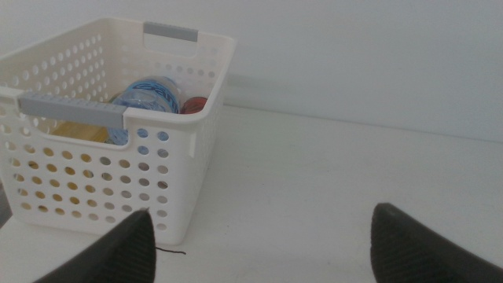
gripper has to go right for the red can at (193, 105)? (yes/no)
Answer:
no
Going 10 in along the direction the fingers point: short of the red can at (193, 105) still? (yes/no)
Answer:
yes
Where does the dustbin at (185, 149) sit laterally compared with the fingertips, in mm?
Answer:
54 mm left
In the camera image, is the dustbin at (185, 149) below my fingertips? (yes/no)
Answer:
no
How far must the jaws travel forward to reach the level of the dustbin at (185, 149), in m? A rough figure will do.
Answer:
about 0.15 m
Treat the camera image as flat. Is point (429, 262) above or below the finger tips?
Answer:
below
